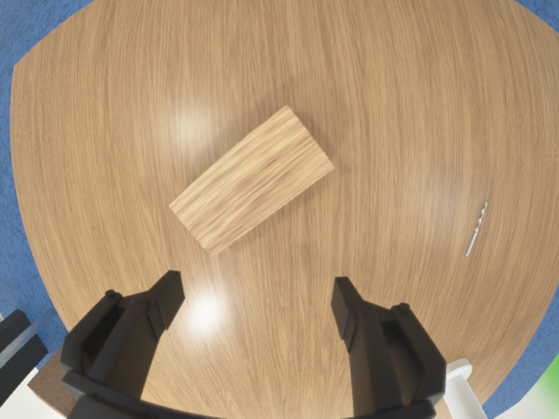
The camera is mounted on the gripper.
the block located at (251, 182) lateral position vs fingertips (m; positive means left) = 0.008
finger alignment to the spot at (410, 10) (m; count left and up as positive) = [-0.135, 0.209]
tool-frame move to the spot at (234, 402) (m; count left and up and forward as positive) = [0.063, -0.318, 0.103]
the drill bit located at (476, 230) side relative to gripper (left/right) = right
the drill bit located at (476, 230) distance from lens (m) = 0.193
